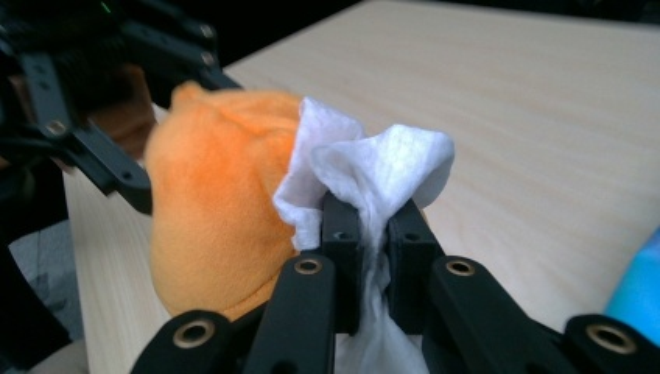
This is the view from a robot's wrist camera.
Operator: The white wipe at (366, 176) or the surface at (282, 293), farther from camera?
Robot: white wipe at (366, 176)
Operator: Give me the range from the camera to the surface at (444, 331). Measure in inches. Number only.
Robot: 2.6
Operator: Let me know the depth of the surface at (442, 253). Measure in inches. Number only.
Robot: 3.0
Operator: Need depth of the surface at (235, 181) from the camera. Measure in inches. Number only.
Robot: 4.8
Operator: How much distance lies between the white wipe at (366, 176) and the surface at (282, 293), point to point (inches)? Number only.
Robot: 1.7
